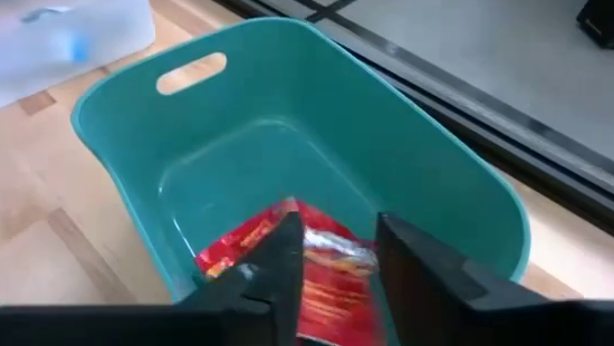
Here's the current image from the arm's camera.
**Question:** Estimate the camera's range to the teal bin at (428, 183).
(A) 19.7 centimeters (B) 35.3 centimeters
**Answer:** A

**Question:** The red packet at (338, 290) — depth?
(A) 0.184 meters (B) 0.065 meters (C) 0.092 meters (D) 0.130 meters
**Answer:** A

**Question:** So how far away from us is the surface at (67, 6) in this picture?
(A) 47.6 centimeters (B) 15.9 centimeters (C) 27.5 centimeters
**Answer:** C

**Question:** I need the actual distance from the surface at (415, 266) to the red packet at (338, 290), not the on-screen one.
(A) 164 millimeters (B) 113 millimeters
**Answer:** B

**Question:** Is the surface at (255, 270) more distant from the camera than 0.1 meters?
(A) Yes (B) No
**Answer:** B

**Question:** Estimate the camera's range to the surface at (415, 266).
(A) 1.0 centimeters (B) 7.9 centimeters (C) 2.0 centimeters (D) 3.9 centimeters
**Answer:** B

